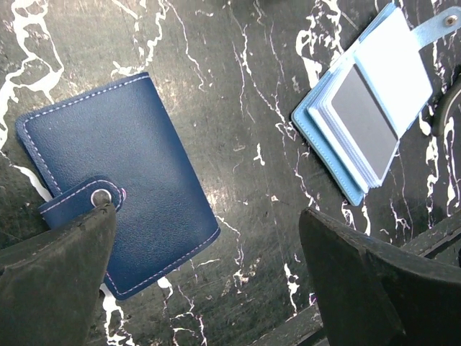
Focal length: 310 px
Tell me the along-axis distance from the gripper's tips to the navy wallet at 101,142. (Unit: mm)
30 mm
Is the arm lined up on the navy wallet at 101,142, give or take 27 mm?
no
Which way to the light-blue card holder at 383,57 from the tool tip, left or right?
right
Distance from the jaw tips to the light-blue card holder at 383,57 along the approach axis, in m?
0.17 m
